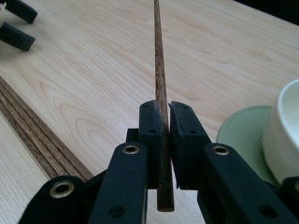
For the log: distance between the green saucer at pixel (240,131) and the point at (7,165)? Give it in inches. 9.1 in
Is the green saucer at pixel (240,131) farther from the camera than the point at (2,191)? yes
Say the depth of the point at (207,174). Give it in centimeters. 6.7 cm
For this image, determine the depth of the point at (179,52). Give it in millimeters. 316 mm
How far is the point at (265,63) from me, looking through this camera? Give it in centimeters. 31.7 cm
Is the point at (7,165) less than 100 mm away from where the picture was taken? no
